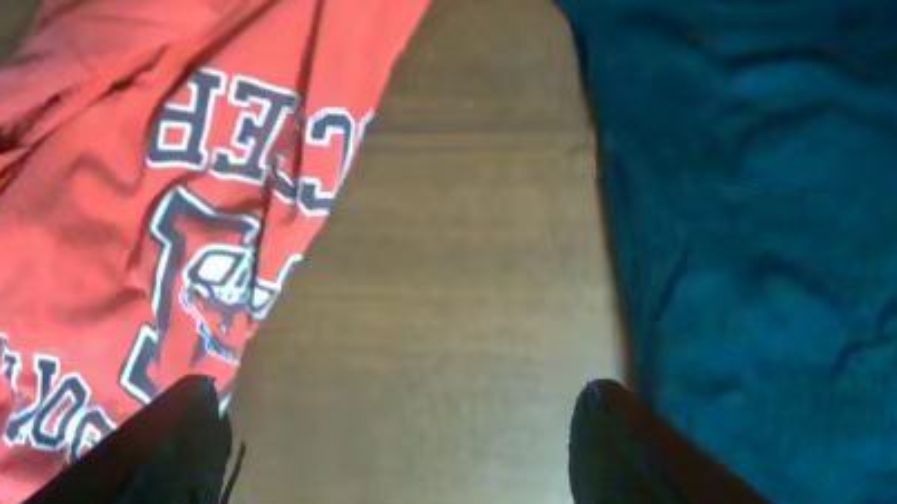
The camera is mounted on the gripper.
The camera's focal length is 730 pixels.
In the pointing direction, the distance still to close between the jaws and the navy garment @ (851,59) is 245 mm.
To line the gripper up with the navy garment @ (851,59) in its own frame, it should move 206 mm to the right and 27 mm down.
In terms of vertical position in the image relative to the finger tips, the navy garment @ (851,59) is further up.
